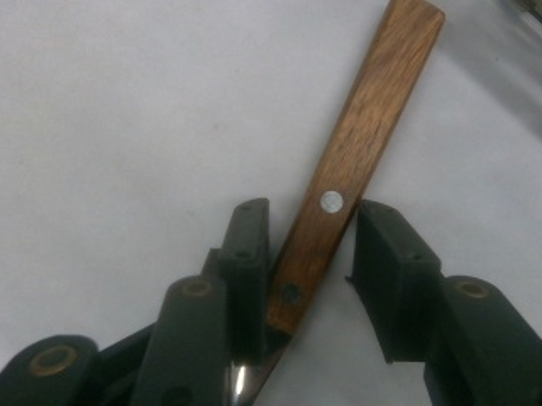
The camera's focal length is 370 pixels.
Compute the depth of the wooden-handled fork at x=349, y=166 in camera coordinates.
0.087 m
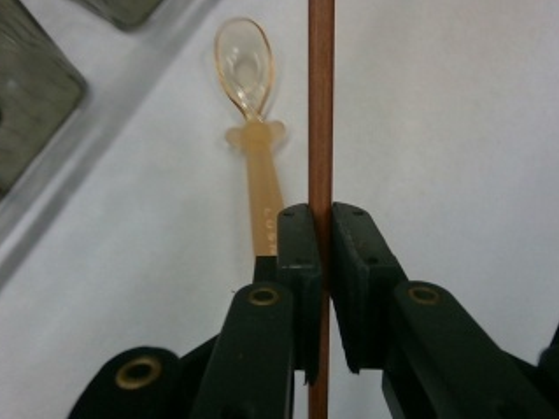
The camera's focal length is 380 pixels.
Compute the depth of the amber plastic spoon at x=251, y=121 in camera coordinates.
0.178 m
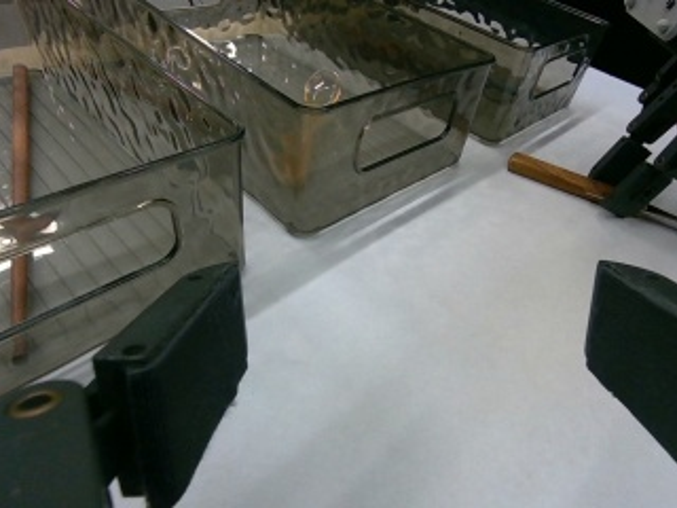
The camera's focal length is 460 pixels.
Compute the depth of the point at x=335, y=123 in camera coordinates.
0.212 m
